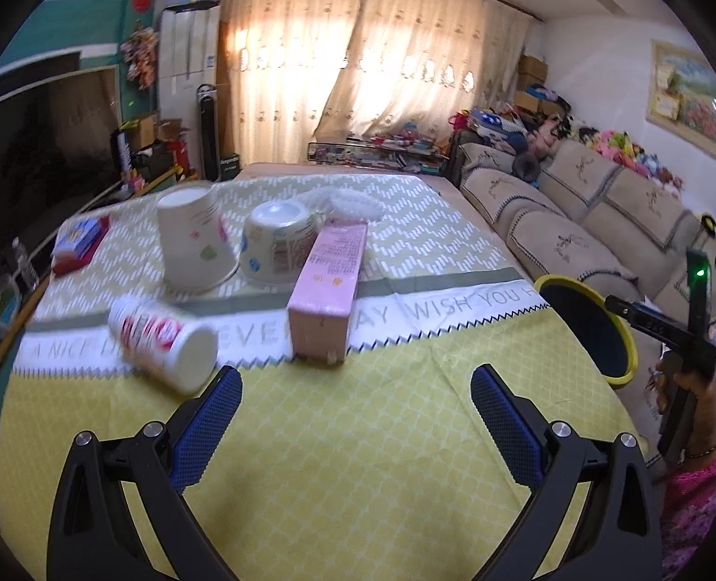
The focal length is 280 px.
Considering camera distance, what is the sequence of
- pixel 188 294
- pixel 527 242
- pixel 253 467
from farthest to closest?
1. pixel 527 242
2. pixel 188 294
3. pixel 253 467

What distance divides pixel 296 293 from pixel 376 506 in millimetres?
136

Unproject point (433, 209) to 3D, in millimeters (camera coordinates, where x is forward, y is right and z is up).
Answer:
(401, 112, 120)

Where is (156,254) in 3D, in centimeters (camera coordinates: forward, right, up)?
(26.2, -22.8, 4.1)

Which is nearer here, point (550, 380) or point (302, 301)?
point (302, 301)

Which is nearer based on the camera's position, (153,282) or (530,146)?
(153,282)

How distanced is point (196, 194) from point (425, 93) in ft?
9.32

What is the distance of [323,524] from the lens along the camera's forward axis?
11.1 centimetres

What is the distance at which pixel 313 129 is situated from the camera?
2.41 metres

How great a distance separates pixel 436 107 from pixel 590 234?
189.3 cm

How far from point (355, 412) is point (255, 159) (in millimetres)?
2916

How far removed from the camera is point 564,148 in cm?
155.9

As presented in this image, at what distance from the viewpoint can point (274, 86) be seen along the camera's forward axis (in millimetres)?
2067

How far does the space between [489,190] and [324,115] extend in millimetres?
1712

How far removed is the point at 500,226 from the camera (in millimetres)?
1532

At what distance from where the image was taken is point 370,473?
0.14m

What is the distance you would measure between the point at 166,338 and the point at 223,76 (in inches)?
112.29

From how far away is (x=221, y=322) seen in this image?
8.19 inches

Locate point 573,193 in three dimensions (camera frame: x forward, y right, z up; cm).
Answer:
(146.1, 148.9, 67.1)

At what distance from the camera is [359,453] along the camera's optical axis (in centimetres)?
14.7

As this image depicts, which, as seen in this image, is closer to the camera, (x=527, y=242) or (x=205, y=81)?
(x=527, y=242)

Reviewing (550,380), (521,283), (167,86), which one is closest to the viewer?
(550,380)

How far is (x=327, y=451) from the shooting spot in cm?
14.6
